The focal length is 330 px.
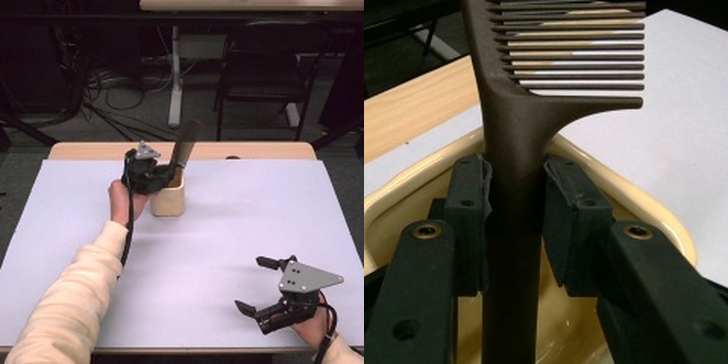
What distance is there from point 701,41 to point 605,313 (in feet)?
1.369

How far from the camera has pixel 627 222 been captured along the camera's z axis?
81 mm

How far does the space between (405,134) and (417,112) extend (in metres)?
0.031

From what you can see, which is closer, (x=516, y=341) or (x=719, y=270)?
(x=516, y=341)

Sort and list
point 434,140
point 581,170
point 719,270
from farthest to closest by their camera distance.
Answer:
point 434,140 → point 719,270 → point 581,170

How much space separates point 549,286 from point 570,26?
0.138m

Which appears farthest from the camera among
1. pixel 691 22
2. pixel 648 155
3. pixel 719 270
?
pixel 691 22

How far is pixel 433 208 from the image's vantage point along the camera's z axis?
0.325 ft

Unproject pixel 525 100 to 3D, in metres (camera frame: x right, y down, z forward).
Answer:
(-0.006, -0.024, 0.097)

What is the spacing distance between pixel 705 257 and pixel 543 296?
0.112 metres

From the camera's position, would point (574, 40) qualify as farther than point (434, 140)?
No

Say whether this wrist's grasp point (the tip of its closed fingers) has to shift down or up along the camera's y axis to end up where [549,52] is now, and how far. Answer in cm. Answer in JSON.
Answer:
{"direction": "up", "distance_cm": 4.3}

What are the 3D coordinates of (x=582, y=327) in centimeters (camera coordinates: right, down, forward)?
(1.8, 7.5, 17.6)

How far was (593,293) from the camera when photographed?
0.289ft

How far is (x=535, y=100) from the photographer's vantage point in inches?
3.86

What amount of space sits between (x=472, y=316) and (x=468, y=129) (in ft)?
0.503

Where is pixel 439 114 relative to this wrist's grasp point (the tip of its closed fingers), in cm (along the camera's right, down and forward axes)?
(-9.6, -6.8, 19.8)

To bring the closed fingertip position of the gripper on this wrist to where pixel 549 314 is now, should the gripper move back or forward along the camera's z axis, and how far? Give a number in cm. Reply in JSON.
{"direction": "forward", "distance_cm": 7.5}

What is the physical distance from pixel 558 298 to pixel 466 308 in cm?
5.2

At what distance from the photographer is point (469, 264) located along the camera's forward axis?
8.0 cm

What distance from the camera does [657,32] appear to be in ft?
1.359

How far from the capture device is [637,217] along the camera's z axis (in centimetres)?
11.0

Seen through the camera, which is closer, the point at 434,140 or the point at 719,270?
the point at 719,270

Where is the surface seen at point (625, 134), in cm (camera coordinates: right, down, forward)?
(6.6, -4.1, 29.5)

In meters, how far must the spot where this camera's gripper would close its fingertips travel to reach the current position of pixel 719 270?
0.171

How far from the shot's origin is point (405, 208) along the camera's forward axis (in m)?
0.104

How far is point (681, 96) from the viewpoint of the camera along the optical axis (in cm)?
33.9
